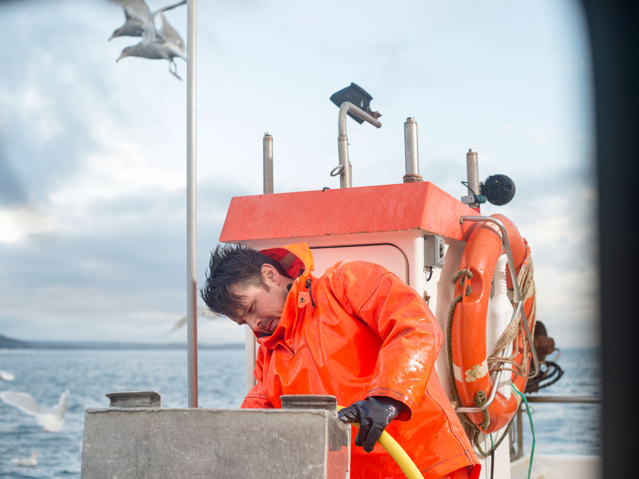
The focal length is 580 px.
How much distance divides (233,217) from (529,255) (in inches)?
67.8

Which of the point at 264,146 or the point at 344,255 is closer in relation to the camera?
the point at 344,255

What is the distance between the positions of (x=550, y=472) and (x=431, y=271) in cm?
279

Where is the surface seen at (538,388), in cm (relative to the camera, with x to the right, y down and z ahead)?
(164, 112, 431)

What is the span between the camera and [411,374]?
143cm

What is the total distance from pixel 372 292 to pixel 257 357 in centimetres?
62

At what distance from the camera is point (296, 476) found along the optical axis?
40.9 inches

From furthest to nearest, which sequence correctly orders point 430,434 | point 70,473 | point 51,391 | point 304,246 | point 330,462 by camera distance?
point 51,391
point 70,473
point 304,246
point 430,434
point 330,462

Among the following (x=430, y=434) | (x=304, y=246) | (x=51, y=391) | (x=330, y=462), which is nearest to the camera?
(x=330, y=462)

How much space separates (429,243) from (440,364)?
2.01ft

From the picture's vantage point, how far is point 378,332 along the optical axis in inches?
68.8

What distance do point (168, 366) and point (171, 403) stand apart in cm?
3124

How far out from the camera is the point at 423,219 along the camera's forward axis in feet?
7.45

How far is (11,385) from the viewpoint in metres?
51.4

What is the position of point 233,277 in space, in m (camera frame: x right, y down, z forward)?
(-0.30, 0.13, 2.01)

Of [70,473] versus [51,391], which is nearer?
[70,473]

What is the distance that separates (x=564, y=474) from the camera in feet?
14.6

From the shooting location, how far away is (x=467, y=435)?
2722 mm

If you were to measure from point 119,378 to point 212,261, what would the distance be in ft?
177

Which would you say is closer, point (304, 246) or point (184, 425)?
point (184, 425)

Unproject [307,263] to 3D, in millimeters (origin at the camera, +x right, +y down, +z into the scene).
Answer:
(-43, 84, 2024)

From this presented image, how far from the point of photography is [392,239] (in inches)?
93.6

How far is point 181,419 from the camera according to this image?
3.67 ft
